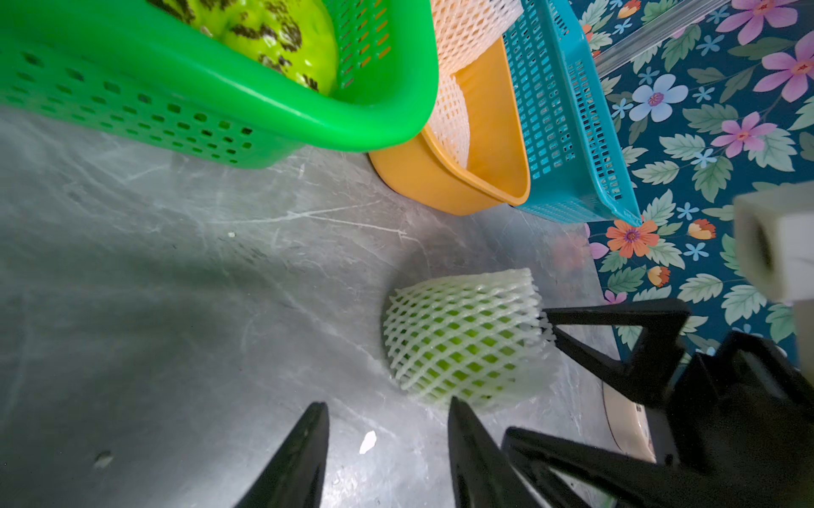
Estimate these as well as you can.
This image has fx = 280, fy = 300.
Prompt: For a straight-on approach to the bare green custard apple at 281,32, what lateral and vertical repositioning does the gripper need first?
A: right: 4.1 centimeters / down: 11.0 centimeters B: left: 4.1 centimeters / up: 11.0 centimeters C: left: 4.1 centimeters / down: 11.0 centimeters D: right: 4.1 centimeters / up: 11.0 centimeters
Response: B: left: 4.1 centimeters / up: 11.0 centimeters

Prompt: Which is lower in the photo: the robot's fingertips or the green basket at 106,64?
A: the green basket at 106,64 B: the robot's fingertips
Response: B: the robot's fingertips

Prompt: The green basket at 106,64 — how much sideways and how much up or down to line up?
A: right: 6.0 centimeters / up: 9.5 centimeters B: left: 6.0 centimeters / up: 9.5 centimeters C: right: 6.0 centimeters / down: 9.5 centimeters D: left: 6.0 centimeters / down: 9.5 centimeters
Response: B: left: 6.0 centimeters / up: 9.5 centimeters

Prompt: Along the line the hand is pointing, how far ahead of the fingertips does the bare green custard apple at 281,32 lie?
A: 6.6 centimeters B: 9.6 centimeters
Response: A: 6.6 centimeters

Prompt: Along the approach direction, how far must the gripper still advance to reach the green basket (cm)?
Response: 0.8 centimeters

